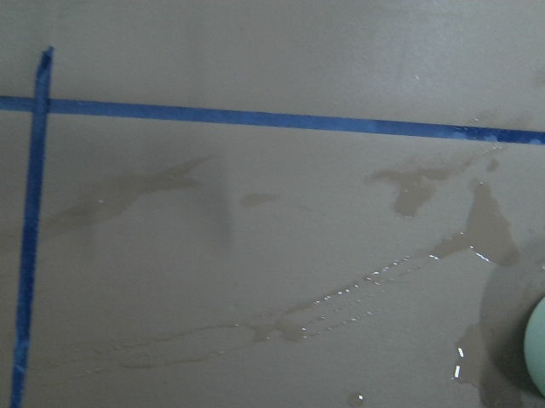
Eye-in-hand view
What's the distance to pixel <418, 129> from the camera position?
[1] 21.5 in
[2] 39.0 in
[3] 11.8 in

[3]

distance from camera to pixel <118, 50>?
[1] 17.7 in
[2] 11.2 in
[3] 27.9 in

[2]

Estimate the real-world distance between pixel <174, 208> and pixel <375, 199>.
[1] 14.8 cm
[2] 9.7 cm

[1]

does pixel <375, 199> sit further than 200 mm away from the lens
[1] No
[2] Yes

[2]

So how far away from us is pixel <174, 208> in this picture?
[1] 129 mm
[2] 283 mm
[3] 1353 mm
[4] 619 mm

[2]

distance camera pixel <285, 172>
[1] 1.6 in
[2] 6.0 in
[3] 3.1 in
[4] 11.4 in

[4]

